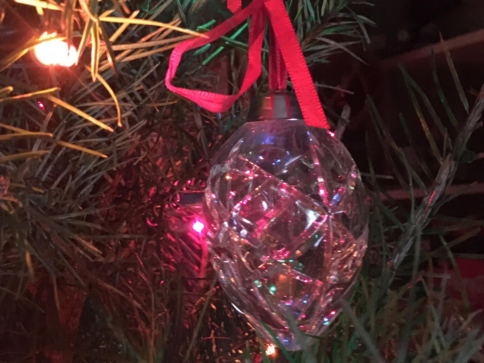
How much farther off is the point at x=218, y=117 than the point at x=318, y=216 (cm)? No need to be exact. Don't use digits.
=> four centimetres
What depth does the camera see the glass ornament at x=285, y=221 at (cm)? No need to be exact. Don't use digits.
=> eighteen centimetres
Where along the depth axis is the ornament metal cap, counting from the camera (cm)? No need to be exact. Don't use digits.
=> seventeen centimetres
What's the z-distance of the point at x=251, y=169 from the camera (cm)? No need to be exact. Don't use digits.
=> eighteen centimetres
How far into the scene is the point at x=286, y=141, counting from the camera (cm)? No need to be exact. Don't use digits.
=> eighteen centimetres
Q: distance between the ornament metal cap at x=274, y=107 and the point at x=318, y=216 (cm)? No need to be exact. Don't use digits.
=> four centimetres
